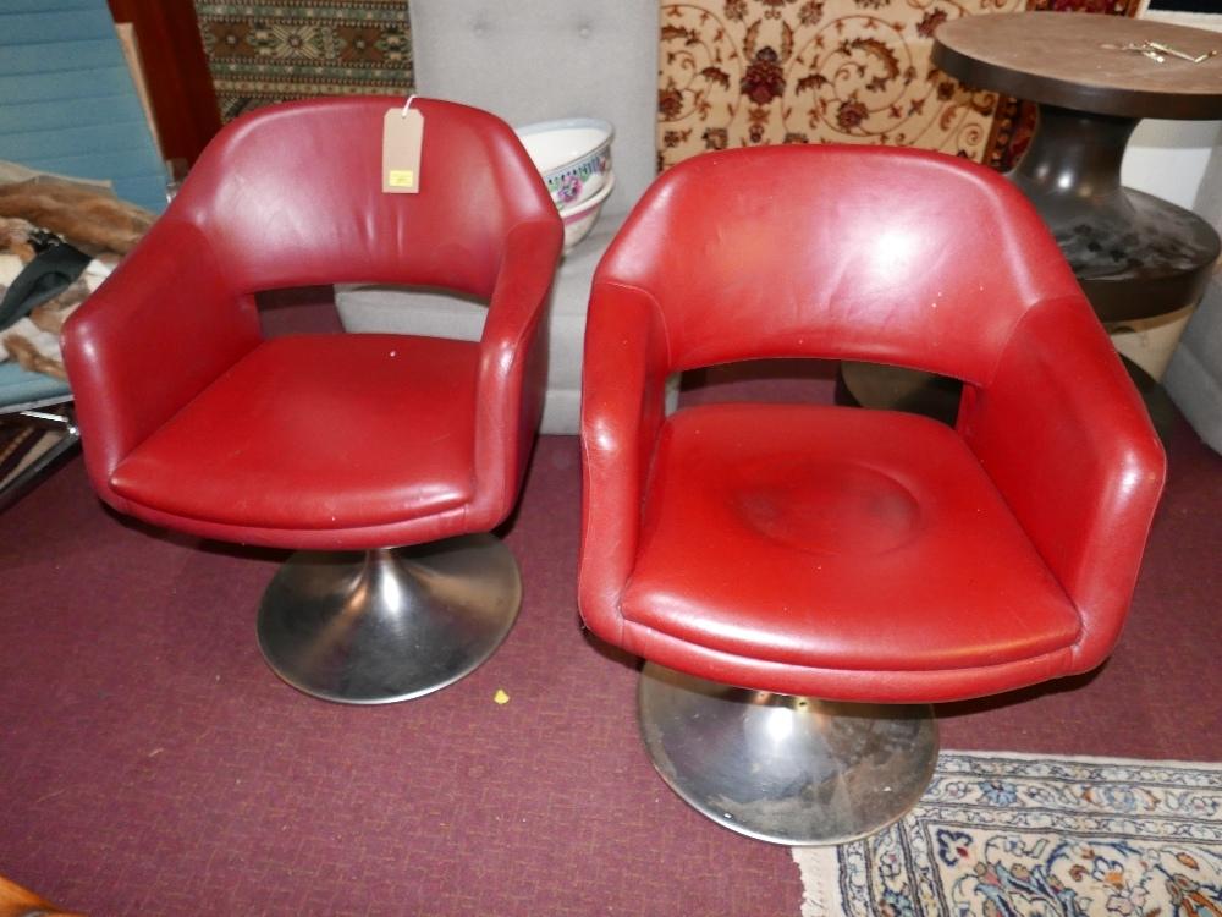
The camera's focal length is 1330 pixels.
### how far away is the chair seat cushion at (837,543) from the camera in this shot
around 4.7 feet

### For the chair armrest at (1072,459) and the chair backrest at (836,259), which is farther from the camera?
the chair backrest

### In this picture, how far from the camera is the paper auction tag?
around 5.6 feet

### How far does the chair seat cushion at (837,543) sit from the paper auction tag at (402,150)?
around 2.5 feet

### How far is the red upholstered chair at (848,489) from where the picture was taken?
around 5.0 feet

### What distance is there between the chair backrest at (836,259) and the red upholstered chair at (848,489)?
around 0.9 feet

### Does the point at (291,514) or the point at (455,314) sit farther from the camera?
the point at (455,314)

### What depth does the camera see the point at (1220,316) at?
around 7.4 feet

